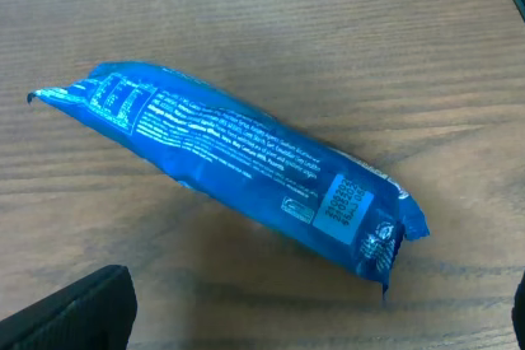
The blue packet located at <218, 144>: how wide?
Around 4.3cm.
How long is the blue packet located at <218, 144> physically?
Around 15.5cm.
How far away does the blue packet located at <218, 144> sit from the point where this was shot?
Around 17.5cm.
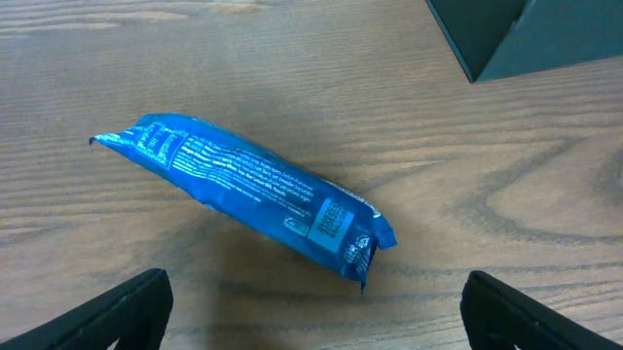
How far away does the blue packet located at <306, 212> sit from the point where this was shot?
Around 16.5cm.
